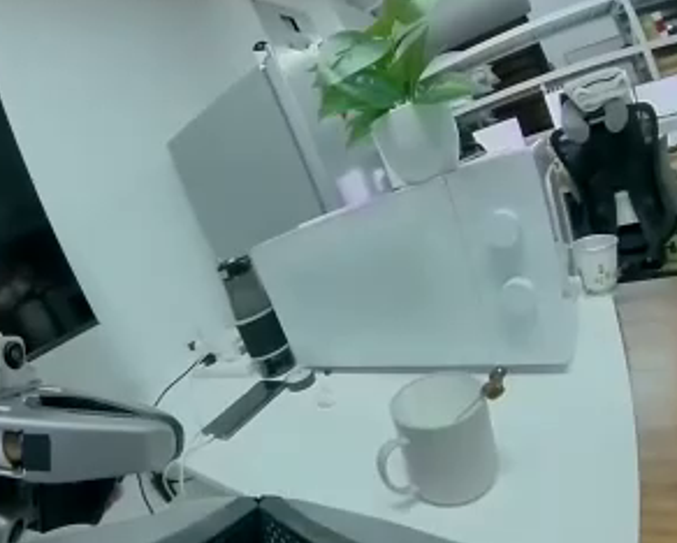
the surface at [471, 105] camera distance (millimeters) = 3134
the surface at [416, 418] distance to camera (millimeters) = 288
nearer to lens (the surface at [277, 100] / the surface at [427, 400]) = surface at [427, 400]
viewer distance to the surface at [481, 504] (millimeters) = 261
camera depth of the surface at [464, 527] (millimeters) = 243
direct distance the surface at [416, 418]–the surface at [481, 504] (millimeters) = 97
